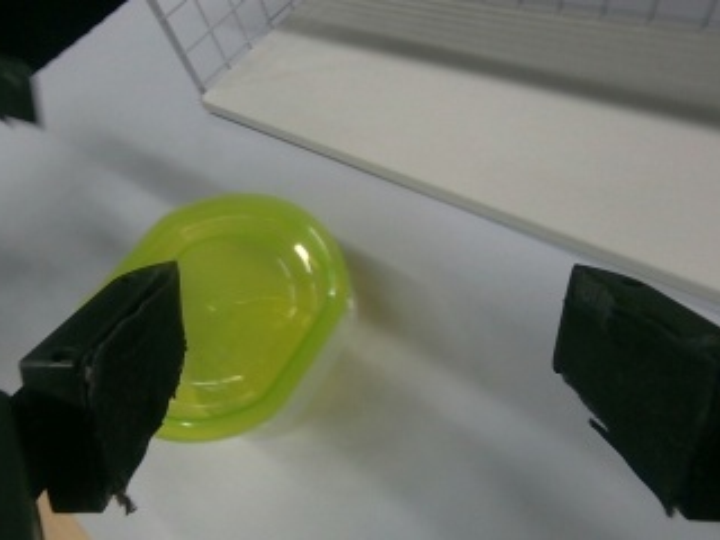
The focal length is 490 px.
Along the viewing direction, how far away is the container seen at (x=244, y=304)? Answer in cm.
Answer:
18.9 centimeters
